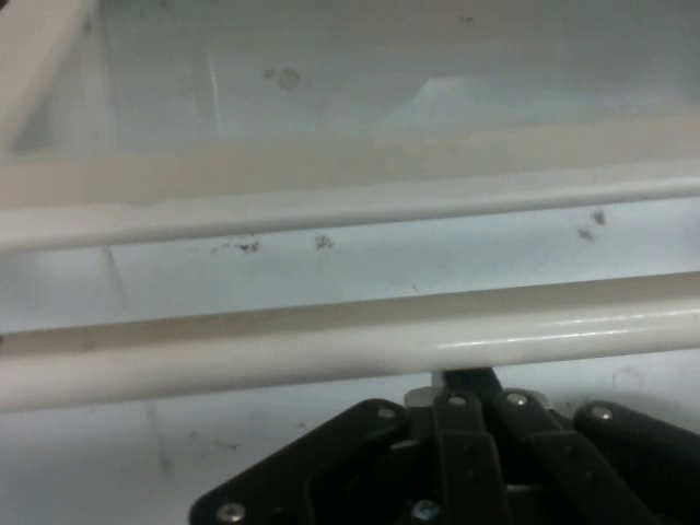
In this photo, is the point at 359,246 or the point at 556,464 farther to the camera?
the point at 359,246

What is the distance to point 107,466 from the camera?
0.278m

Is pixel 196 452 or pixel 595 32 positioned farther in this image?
pixel 595 32

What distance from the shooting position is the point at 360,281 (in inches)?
12.33

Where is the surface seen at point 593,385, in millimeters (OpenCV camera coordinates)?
(107, 55, 293)

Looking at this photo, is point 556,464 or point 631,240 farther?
point 631,240

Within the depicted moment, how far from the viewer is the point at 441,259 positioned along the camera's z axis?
0.318 metres

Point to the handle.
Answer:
[350,345]

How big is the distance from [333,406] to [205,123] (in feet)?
0.521

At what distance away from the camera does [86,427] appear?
0.284m

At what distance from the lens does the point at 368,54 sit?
35.8 centimetres

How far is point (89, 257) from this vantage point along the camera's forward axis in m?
0.315

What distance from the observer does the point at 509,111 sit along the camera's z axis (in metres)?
0.344

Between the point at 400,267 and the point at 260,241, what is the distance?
69 mm

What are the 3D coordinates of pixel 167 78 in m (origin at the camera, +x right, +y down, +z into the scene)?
(-0.096, -0.097, 0.350)

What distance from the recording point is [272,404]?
288 mm

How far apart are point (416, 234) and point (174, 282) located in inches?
4.63

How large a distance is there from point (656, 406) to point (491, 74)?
0.183 m
